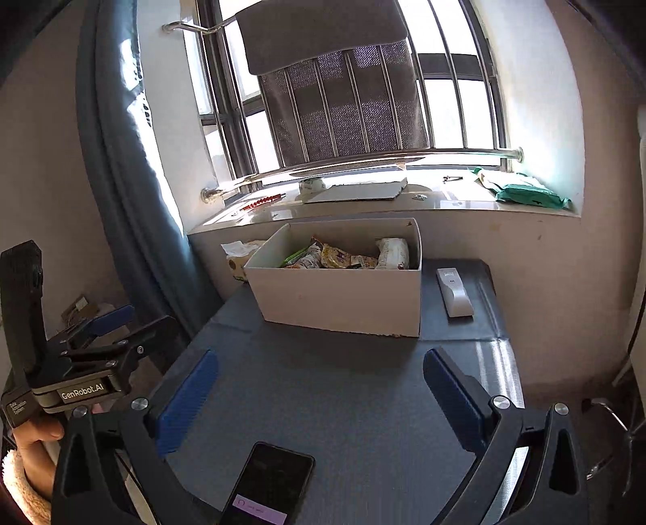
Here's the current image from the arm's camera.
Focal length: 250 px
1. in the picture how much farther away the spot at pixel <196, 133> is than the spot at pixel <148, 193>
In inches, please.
It's 9 inches deeper.
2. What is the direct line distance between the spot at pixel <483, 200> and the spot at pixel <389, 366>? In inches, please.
I'd say 18 inches.
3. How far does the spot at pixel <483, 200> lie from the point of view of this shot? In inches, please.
Depth: 19 inches.
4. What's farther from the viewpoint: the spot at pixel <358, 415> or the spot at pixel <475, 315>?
The spot at pixel <475, 315>.
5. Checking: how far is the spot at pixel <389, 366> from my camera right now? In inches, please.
Roughly 13 inches from the viewpoint.
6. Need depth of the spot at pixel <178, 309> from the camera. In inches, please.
The depth is 30 inches.
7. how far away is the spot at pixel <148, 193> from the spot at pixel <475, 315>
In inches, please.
Best guess: 33 inches.
